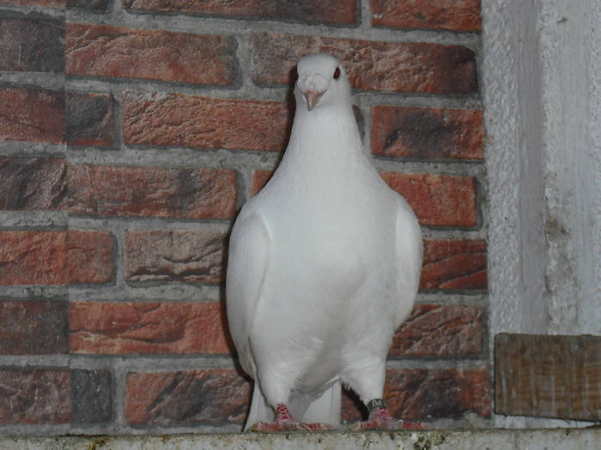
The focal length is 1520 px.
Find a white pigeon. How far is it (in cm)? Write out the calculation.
Location: (321, 267)
Endpoints: (311, 429), (334, 58)
Size in the image = √((334 - 311)² + (429 - 58)²) = 372 px
True size ≈ 29.0 cm
Depth = focal length · true size / size in the image = 1520 · 29.0 / 372 = 118.5 cm
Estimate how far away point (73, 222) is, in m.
1.28
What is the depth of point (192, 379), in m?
1.30
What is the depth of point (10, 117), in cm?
126.4
